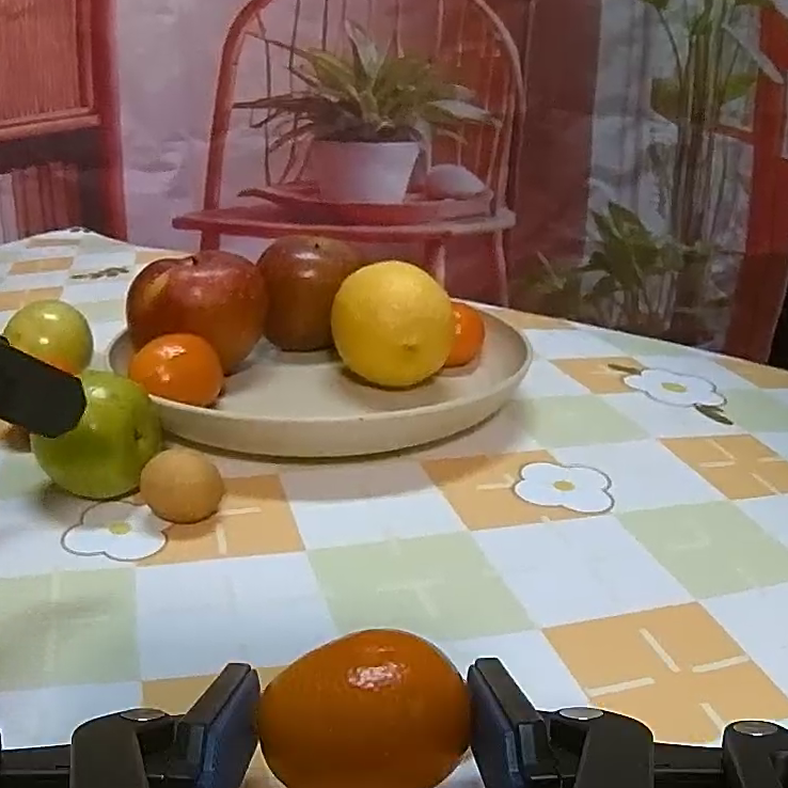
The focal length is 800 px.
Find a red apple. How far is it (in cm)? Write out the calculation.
Location: (213, 296)
Edge pixels: (130, 288), (263, 321)
Span in pixels = √((263 - 130)² + (321 - 288)²) = 137 px
True span ≈ 6.4 cm
Distance = focal length × true span / span in pixels = 800 × 6.4 / 137 = 37.4 cm
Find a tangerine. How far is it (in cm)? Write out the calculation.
Location: (366, 721)
Edge pixels: (268, 763), (463, 682)
Span in pixels = √((463 - 268)² + (763 - 682)²) = 211 px
True span ≈ 3.7 cm
Distance = focal length × true span / span in pixels = 800 × 3.7 / 211 = 14.0 cm
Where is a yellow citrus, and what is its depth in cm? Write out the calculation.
Location: (390, 320)
Edge pixels: (392, 261), (392, 388)
Span in pixels = 388 - 261 = 127 px
True span ≈ 5.8 cm
Distance = focal length × true span / span in pixels = 800 × 5.8 / 127 = 36.5 cm
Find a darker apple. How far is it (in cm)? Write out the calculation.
Location: (301, 267)
Edge pixels: (309, 237), (309, 350)
Span in pixels = 350 - 237 = 113 px
True span ≈ 5.9 cm
Distance = focal length × true span / span in pixels = 800 × 5.9 / 113 = 41.8 cm
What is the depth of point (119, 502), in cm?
28.0
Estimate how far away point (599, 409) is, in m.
0.36
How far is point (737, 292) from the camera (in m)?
1.15
